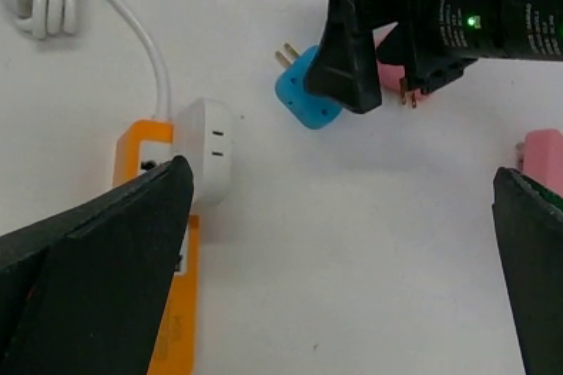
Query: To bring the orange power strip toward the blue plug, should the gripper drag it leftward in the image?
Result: no
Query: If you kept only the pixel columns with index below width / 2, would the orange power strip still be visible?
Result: yes
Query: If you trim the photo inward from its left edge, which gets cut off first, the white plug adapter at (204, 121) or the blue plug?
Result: the white plug adapter
